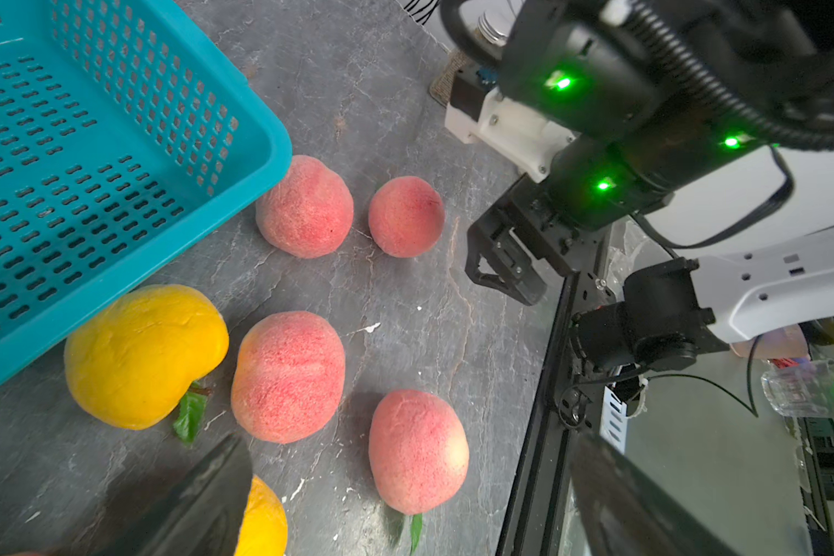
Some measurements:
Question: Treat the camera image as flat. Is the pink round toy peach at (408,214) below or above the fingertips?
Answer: Above.

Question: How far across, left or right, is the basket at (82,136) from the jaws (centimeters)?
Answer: Left: 24.7 cm.

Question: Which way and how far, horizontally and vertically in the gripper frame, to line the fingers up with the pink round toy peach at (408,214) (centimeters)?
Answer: Left: 0.1 cm, down: 4.0 cm.

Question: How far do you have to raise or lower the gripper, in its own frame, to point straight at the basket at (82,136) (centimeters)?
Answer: Up: 2.8 cm.

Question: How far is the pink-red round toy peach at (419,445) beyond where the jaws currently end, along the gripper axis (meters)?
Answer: 0.100 m.

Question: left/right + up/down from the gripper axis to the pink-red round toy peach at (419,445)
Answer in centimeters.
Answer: Right: 0.6 cm, down: 14.0 cm.

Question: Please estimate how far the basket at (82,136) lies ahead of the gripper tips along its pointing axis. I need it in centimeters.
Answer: 21.9 cm.

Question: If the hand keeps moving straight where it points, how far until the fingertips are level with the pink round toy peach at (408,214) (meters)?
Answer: 0.236 m.

